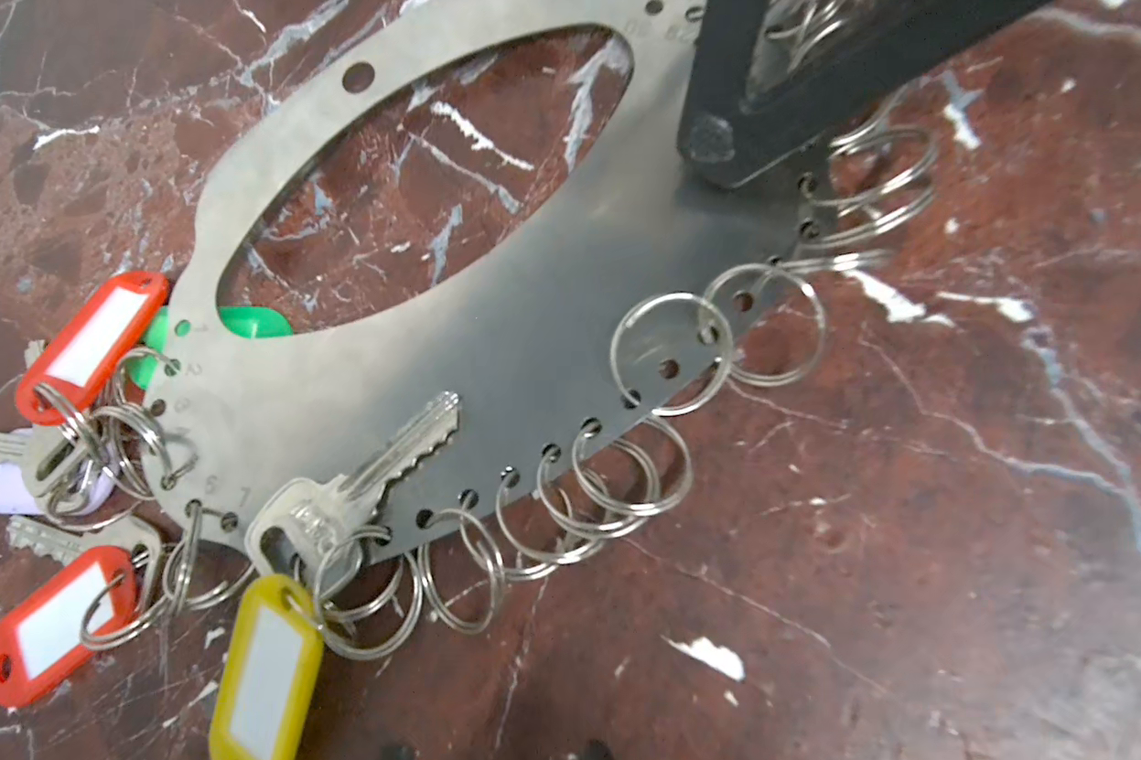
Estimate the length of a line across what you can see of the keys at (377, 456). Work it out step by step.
True span ≈ 5.2 cm
Edges: (257, 565), (450, 392)
Span in the image = sqrt((450 - 257)^2 + (565 - 392)^2) = 259 px
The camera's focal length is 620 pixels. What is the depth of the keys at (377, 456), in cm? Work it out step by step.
Distance = focal length * true span / span in the image = 620 * 5.2 / 259 = 12.4 cm
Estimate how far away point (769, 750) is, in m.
0.11
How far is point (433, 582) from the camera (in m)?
0.13
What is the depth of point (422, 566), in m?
0.13
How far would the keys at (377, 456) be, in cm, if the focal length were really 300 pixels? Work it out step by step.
Distance = focal length * true span / span in the image = 300 * 5.2 / 259 = 6.0 cm
